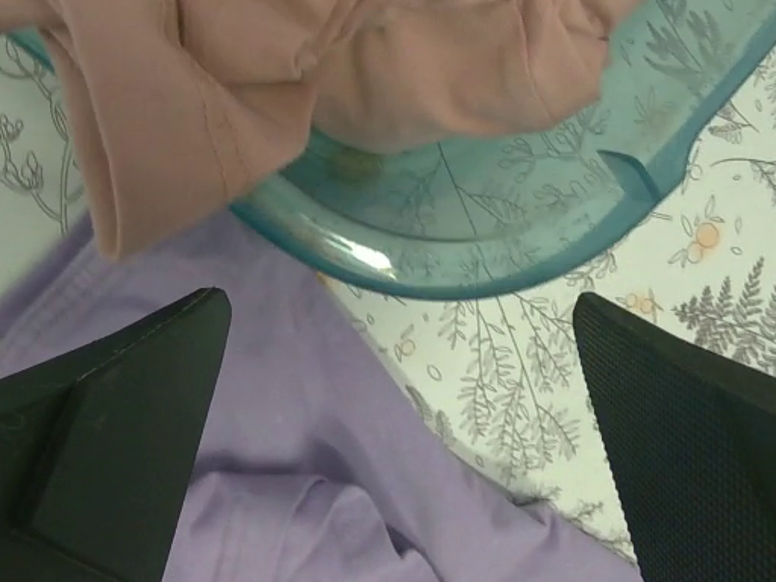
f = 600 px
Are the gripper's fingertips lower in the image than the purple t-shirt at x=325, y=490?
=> No.
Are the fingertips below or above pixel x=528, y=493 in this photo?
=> The fingertips appear above pixel x=528, y=493 in the photo.
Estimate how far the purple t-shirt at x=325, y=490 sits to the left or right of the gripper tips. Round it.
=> With respect to the gripper tips, the lateral displacement of the purple t-shirt at x=325, y=490 is 3 cm to the left.
